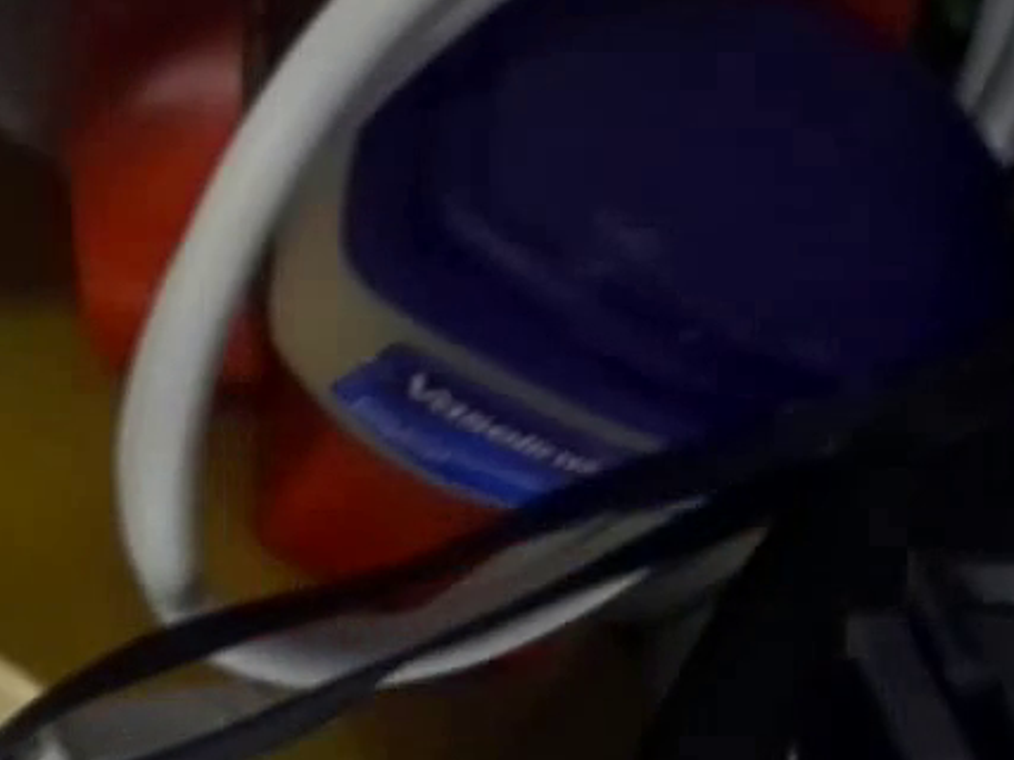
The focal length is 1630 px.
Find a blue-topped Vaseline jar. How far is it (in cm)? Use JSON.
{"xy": [616, 252], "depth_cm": 14.6}
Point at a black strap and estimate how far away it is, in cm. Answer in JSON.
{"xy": [188, 640], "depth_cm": 15.9}
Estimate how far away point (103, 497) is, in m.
0.210
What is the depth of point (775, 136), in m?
0.151
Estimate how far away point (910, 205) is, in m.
0.159
